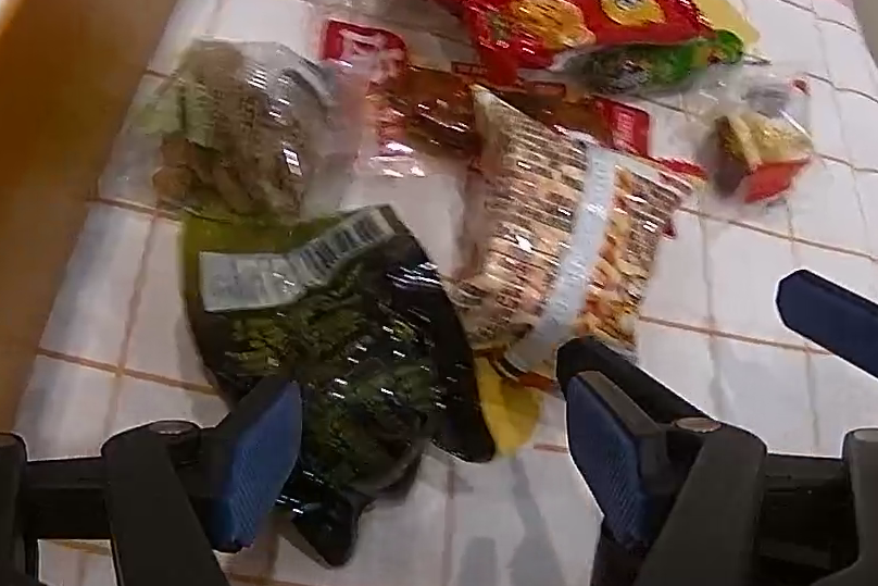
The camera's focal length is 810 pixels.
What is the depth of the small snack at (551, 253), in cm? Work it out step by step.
True span ≈ 5.2 cm
Edges: (467, 221), (644, 289)
Apparent span = √((644 - 467)² + (289 - 221)²) = 190 px
Distance from the camera = focal length · true span / apparent span = 810 · 5.2 / 190 = 22.2 cm
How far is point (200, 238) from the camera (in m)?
0.210
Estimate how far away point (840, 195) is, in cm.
34.1
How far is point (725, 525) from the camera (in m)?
0.075
